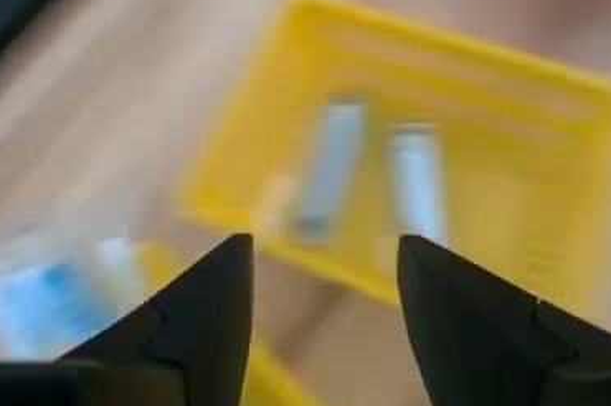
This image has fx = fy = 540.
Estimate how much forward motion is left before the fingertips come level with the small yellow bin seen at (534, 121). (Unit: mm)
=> I'd say 135 millimeters.
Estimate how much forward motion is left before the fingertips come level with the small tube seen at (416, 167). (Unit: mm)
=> I'd say 138 millimeters.
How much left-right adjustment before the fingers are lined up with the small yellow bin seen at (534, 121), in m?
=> Looks like 0.103 meters right.
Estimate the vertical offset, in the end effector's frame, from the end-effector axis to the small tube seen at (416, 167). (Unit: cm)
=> Move the gripper 2.8 centimeters down.
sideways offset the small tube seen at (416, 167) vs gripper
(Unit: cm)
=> Estimate: 5.3 centimeters right.
